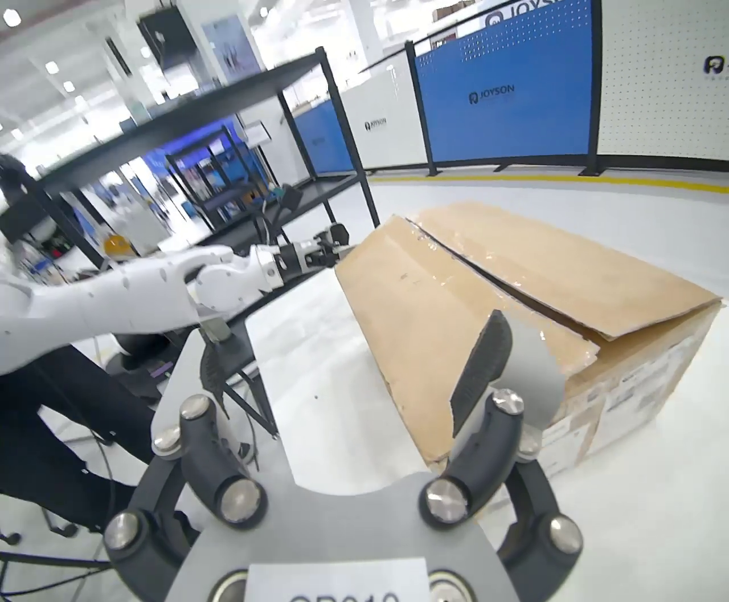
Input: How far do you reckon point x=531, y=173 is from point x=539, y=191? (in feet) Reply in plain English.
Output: The distance from point x=531, y=173 to point x=539, y=191 is 1.3 ft.
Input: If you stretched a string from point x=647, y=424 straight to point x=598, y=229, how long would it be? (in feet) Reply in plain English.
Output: The 3D distance between point x=647, y=424 and point x=598, y=229 comes to 5.3 ft.
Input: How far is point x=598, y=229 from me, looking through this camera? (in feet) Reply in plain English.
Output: Point x=598, y=229 lies at roughly 4.5 ft from the camera.
